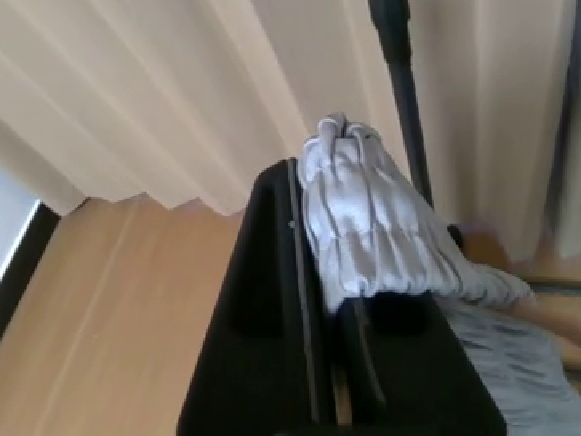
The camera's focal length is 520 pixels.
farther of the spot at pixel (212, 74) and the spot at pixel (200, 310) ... the spot at pixel (200, 310)
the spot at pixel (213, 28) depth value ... 0.9 m
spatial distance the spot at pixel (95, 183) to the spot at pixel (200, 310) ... 0.5 m
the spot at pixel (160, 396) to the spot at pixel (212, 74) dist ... 0.8 m
